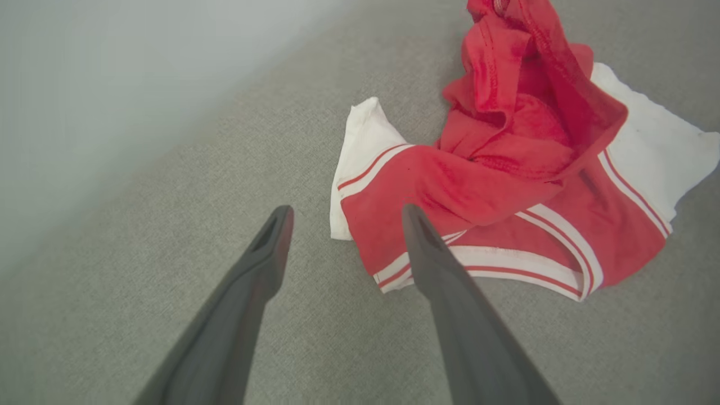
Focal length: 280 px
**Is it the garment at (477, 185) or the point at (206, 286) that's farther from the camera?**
the point at (206, 286)

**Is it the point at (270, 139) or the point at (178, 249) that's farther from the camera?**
the point at (270, 139)

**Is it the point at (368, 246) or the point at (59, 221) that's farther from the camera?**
the point at (59, 221)

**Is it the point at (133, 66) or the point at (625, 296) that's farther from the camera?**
the point at (133, 66)

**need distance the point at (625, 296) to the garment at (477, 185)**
0.157 m

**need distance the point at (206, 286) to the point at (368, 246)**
0.141 m

